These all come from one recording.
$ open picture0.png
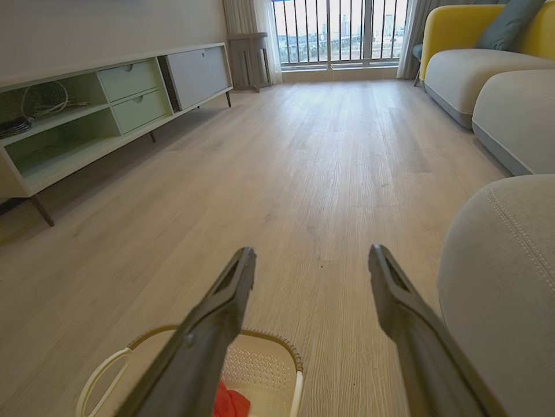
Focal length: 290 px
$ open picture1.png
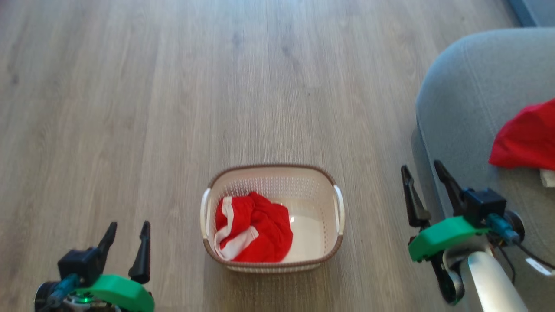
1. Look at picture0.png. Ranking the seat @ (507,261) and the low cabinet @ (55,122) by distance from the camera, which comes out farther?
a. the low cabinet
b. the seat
a. the low cabinet
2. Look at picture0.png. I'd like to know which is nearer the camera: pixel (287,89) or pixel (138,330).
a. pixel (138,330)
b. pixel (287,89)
a. pixel (138,330)
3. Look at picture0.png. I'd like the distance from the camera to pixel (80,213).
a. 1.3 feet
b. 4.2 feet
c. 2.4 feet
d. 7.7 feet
b. 4.2 feet
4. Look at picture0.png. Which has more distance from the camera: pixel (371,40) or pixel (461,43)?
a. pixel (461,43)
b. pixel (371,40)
b. pixel (371,40)
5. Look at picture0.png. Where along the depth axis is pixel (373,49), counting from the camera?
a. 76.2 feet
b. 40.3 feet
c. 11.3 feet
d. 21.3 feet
c. 11.3 feet
